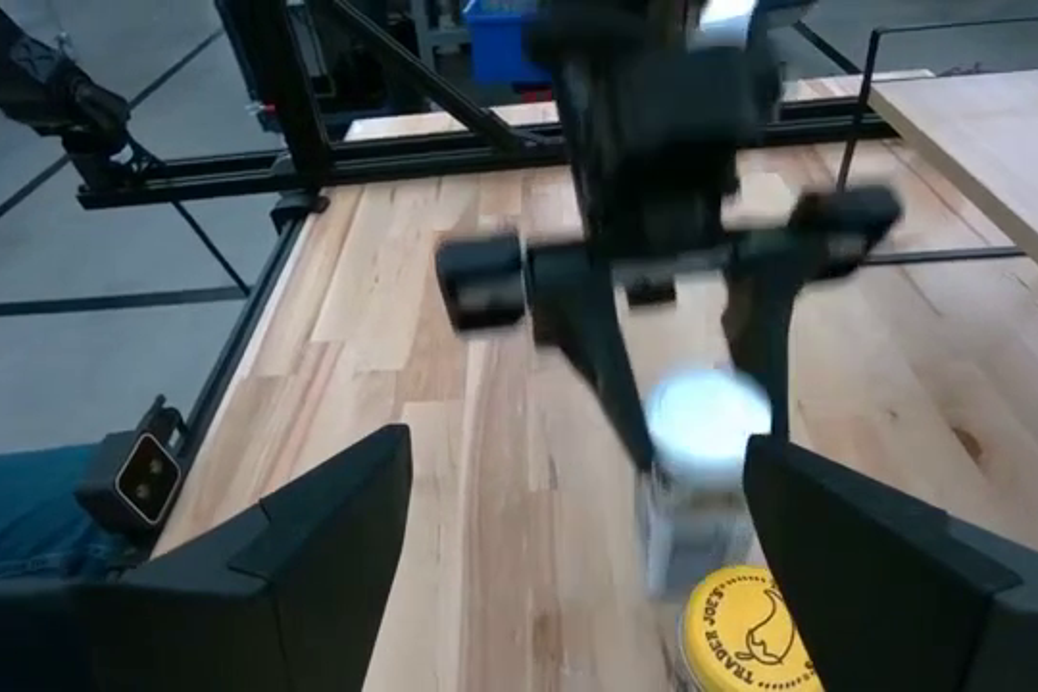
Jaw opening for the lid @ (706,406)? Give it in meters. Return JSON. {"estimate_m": 0.040}
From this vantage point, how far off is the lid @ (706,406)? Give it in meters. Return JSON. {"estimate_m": 0.224}
